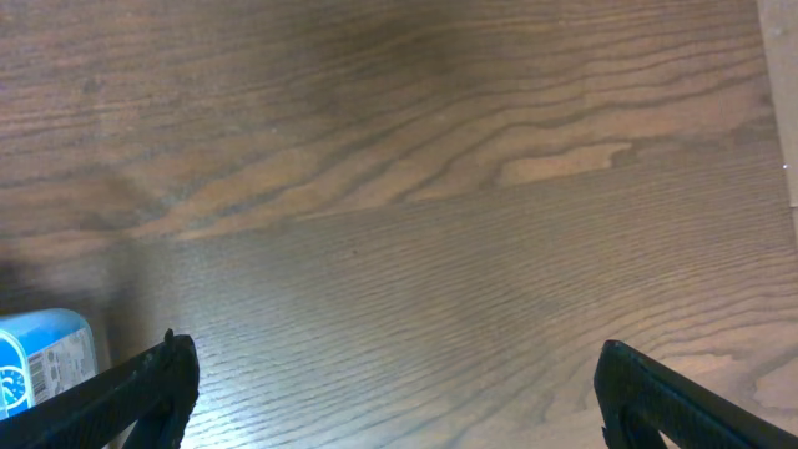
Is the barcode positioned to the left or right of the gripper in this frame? Left
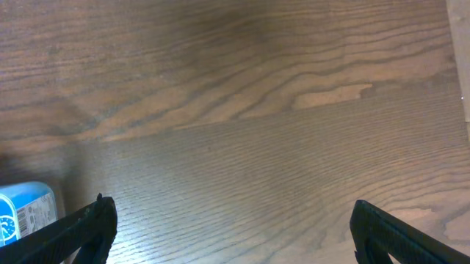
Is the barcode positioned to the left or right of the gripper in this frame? Left
